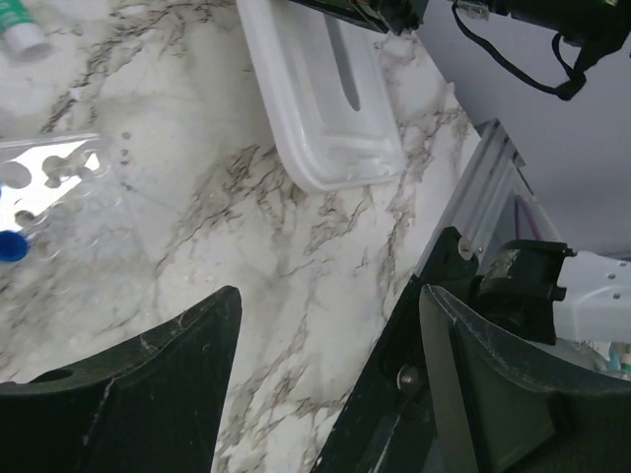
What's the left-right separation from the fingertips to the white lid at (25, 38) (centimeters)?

18.0 centimeters to the left

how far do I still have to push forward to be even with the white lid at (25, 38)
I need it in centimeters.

16.5 centimeters

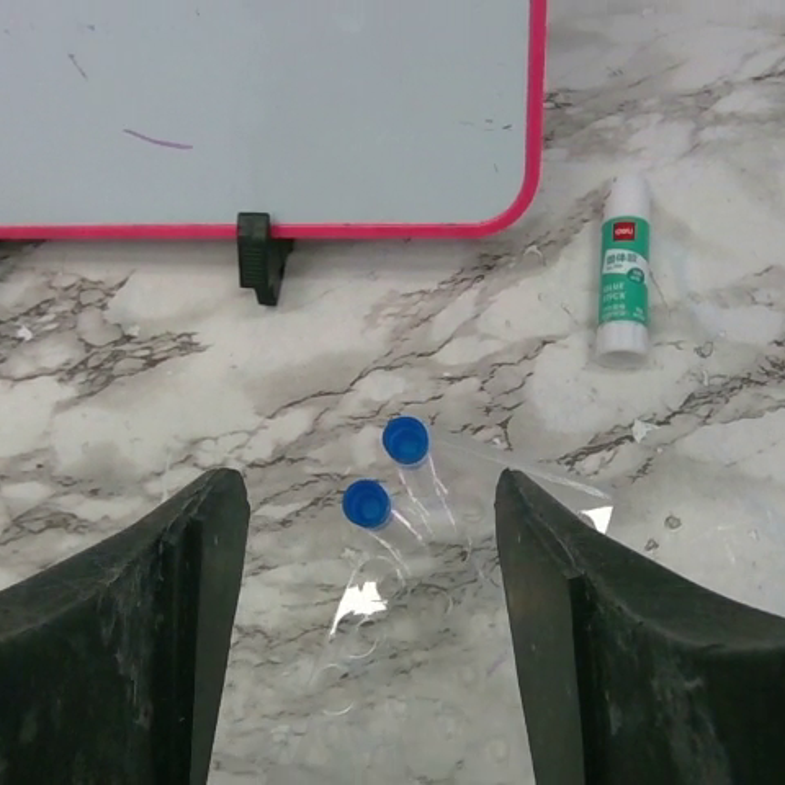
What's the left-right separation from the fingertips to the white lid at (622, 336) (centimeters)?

9.4 centimeters to the right

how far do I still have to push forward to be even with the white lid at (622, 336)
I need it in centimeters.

11.2 centimeters

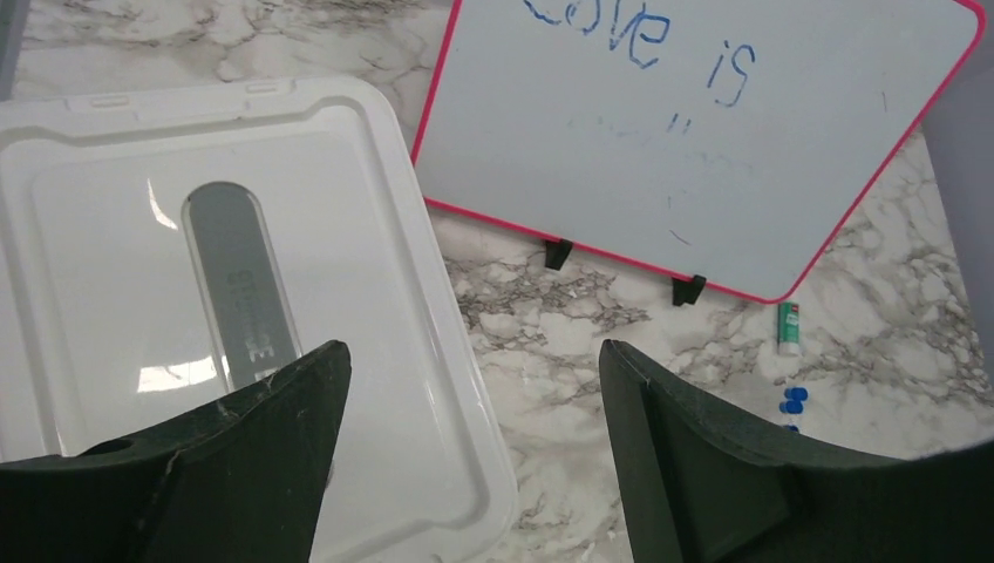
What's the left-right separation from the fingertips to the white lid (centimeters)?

17.2 centimeters to the left

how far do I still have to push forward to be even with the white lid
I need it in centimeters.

6.0 centimeters

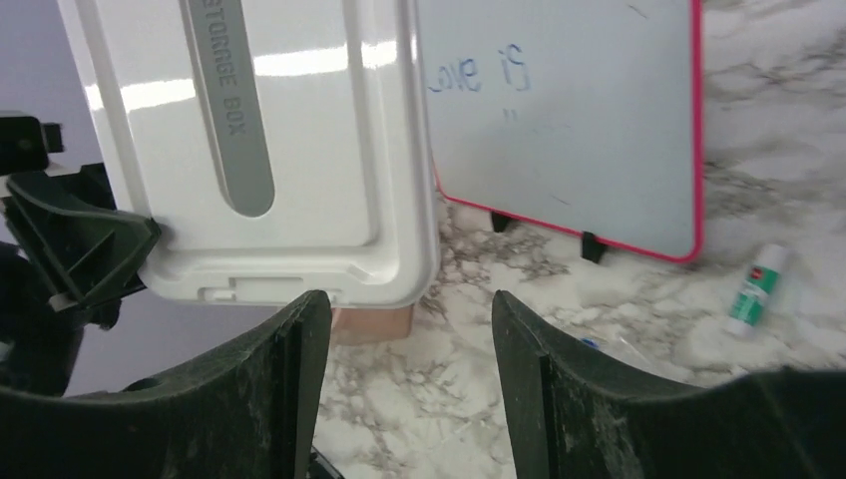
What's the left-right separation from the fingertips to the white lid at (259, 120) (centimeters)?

8.5 centimeters to the left

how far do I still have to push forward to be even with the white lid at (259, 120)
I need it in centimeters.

12.2 centimeters

